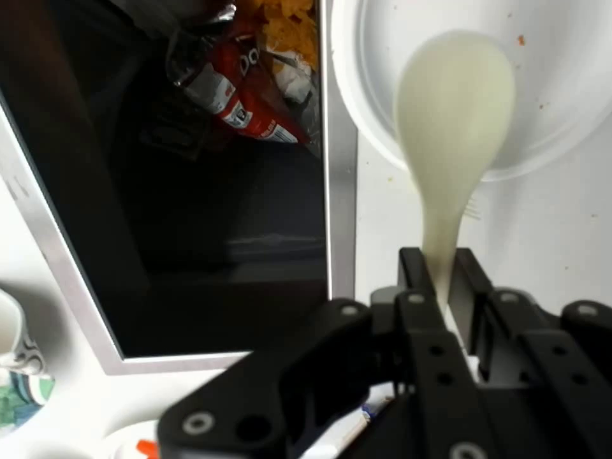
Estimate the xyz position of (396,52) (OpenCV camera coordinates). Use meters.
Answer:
(0.043, -0.083, 0.217)

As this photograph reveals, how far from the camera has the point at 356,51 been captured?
0.693 ft

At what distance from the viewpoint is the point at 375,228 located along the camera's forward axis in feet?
0.93

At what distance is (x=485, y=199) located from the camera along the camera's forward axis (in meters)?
0.27

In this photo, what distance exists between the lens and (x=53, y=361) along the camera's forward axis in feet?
1.18

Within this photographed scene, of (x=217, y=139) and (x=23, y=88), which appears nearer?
(x=23, y=88)

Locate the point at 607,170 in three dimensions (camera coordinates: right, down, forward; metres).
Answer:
(0.176, -0.034, 0.258)

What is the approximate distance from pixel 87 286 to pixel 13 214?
60mm

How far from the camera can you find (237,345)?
1.168 feet

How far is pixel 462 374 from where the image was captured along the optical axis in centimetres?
8.8

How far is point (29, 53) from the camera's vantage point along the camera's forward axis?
0.24 metres

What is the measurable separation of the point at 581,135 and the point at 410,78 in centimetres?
12.7

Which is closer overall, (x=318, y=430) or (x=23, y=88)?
(x=318, y=430)

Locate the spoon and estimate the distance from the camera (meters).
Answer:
[454, 101], 0.157 meters

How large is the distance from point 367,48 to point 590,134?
13.5 centimetres

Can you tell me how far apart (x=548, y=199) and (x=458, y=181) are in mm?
147

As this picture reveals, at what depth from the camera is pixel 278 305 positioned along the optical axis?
15.19 inches

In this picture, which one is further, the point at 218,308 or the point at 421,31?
the point at 218,308

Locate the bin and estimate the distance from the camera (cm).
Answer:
[340,191], 26.6 cm
